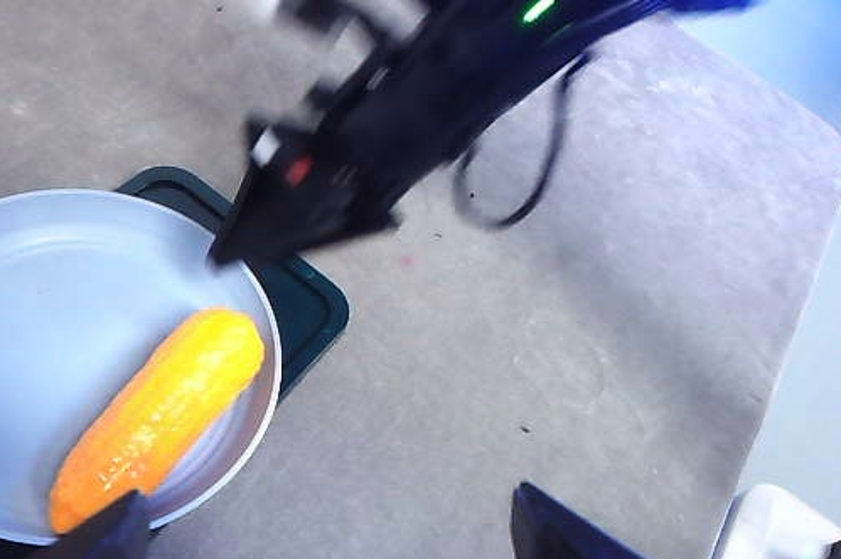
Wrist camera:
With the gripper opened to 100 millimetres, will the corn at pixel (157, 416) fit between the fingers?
Yep

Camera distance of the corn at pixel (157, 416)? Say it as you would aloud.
Three hundred fifty-seven millimetres

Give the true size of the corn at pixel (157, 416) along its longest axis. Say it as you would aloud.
One hundred thirty-five millimetres

